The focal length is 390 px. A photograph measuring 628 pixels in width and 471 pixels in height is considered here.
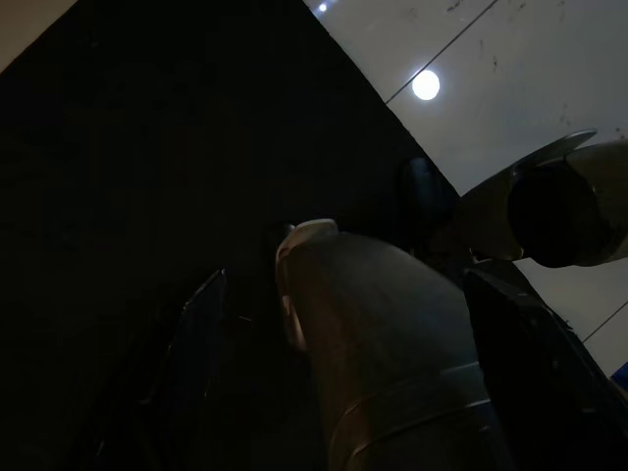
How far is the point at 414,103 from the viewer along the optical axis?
1.984ft

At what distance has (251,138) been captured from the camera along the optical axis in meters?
0.593

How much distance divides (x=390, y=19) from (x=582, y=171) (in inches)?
16.90

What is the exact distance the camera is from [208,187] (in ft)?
1.934

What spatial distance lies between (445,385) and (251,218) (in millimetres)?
518

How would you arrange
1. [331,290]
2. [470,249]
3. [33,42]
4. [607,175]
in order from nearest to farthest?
[331,290]
[607,175]
[470,249]
[33,42]

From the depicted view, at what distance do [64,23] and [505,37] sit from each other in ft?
2.126

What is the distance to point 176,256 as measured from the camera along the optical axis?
0.594 meters

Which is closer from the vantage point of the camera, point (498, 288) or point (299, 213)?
point (498, 288)

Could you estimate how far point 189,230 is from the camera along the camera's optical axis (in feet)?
1.942

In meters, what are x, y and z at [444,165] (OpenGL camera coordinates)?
(0.206, 0.113, -0.621)

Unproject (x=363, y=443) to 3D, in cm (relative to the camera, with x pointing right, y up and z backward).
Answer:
(1.4, -5.8, -11.0)

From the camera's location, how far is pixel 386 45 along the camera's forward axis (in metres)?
0.592

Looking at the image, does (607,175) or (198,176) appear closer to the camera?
(607,175)

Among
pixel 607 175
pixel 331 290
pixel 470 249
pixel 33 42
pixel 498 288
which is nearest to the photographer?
pixel 498 288

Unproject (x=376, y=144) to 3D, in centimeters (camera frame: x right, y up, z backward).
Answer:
(10.0, 14.7, -63.3)

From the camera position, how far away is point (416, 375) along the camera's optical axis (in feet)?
0.365

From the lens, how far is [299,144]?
1.990 ft

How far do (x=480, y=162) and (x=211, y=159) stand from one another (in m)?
0.421

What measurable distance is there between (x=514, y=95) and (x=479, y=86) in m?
0.060

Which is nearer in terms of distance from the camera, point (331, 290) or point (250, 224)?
point (331, 290)

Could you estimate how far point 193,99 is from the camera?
0.575 meters
